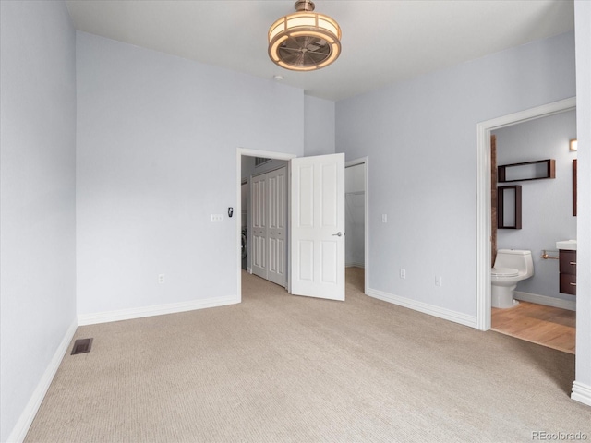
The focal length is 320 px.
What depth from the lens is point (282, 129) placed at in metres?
4.53

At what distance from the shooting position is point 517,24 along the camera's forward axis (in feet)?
9.34

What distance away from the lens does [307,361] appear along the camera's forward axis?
253 centimetres

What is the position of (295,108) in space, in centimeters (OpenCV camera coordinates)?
(-1, -161, 462)

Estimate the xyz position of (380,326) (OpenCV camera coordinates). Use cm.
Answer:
(89, 109, 337)

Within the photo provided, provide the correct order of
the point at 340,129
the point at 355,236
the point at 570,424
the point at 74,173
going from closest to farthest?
1. the point at 570,424
2. the point at 74,173
3. the point at 340,129
4. the point at 355,236

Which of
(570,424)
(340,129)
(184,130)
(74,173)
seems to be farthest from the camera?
(340,129)

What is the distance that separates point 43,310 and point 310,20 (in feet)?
8.75

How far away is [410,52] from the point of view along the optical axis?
348cm

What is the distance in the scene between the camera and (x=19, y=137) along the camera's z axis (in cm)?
172

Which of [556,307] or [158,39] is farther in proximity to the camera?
[556,307]

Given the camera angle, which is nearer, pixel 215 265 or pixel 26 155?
pixel 26 155

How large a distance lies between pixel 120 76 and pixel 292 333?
3.26 m

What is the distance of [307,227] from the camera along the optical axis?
4570 millimetres

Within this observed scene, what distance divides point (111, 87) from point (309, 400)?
357 centimetres

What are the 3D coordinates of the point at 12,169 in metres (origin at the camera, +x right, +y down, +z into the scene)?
(-1.41, -0.26, 1.62)

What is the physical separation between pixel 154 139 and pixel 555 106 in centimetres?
397

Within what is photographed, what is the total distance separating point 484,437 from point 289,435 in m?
1.01

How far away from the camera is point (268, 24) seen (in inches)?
120

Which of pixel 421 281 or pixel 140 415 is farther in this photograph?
pixel 421 281

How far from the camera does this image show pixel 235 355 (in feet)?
8.63

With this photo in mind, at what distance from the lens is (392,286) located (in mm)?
4301

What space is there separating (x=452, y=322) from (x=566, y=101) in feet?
7.74
